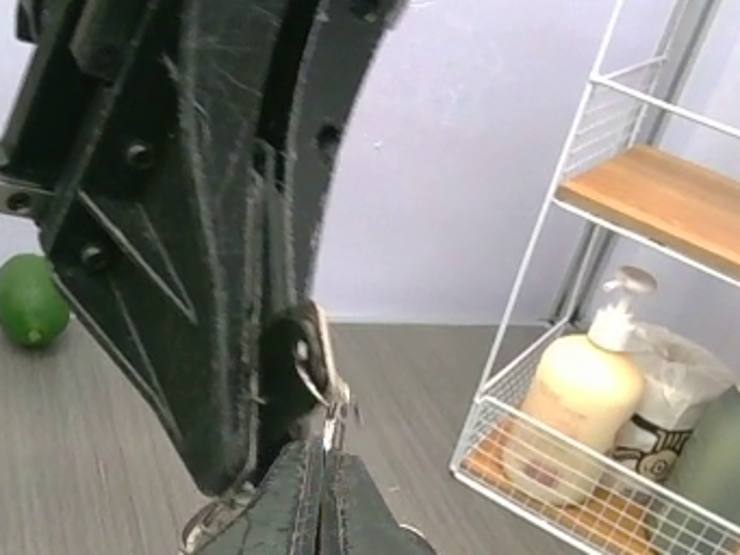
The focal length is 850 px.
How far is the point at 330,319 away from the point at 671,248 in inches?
15.44

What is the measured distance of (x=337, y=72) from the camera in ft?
0.654

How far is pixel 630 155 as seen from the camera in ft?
2.140

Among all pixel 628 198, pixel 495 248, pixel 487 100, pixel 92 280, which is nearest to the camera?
pixel 92 280

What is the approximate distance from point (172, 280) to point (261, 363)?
0.030 m

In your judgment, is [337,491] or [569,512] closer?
[337,491]

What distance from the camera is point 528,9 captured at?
2.755 ft

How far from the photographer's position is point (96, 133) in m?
0.195

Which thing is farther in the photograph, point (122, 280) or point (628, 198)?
point (628, 198)

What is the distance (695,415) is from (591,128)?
0.744 feet

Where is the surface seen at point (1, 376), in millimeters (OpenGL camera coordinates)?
(-285, -76, -640)

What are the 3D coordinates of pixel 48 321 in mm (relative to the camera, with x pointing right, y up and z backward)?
(-256, -36, -667)

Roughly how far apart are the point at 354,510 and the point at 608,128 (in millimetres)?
554

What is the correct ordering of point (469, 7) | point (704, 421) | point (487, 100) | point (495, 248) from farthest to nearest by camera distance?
point (495, 248)
point (487, 100)
point (469, 7)
point (704, 421)

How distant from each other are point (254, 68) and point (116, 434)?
0.485m

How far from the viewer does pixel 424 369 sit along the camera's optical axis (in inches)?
31.77

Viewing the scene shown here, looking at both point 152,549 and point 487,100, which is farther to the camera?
point 487,100

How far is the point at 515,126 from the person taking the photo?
89.9 centimetres

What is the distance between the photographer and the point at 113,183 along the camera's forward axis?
20.3 centimetres

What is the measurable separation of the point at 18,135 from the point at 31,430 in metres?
0.443

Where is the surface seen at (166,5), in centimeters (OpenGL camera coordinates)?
(-4.3, 5.7, -18.4)

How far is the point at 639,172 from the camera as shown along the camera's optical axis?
2.042 feet

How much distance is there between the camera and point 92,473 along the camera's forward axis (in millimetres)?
570
